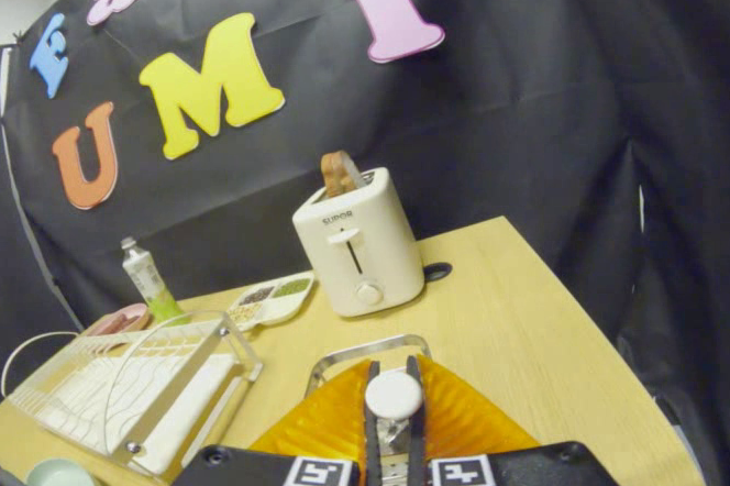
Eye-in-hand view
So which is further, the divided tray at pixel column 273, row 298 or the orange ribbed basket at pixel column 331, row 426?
The divided tray
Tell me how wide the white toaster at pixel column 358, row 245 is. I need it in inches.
4.9 inches
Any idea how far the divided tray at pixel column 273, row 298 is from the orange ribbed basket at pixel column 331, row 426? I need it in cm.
49.4 centimetres
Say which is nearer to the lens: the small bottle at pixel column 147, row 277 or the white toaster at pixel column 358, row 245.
The white toaster
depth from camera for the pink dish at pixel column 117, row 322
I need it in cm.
58.0 centimetres
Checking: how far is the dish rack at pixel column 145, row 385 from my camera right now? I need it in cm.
32.5 centimetres
